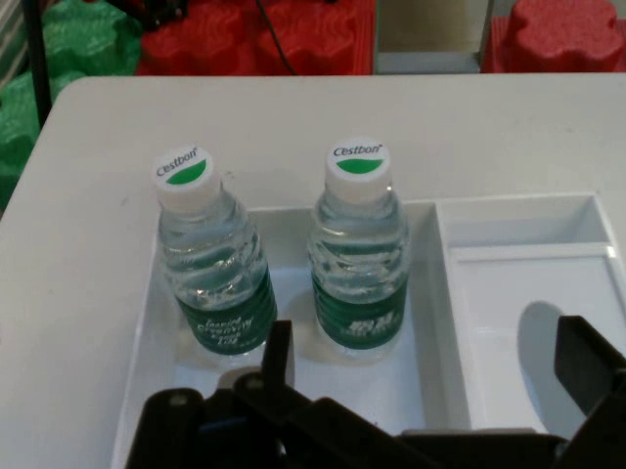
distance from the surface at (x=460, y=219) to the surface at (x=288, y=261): 13.5 cm
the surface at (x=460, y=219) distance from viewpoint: 41.6 cm
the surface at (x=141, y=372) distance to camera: 35.9 cm
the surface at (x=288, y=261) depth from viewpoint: 46.2 cm
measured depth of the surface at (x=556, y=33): 68.4 cm
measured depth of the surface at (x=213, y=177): 28.9 cm
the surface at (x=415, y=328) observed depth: 43.3 cm
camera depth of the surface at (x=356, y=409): 40.4 cm
